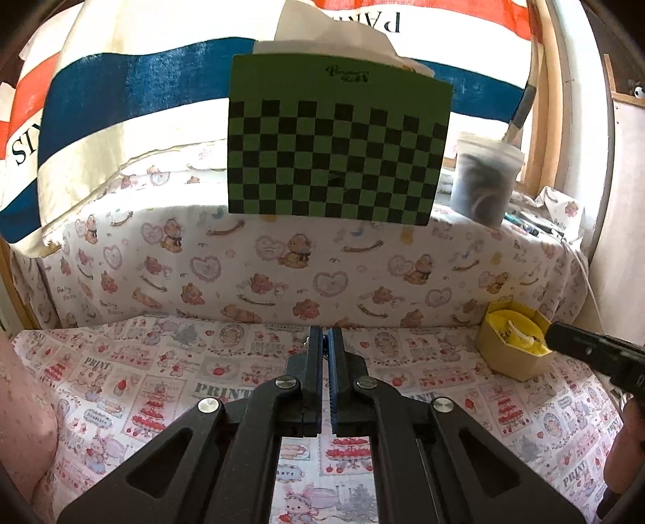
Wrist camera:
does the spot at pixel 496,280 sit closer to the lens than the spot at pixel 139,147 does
No.
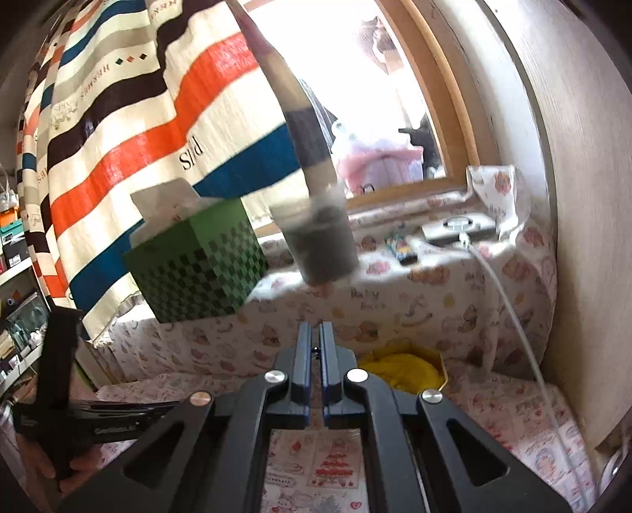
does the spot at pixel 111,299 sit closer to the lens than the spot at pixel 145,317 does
Yes.
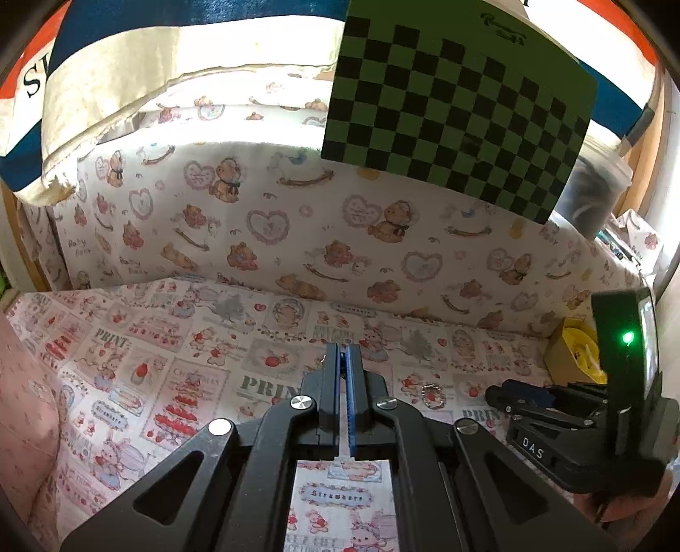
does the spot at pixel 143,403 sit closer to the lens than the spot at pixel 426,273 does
Yes.
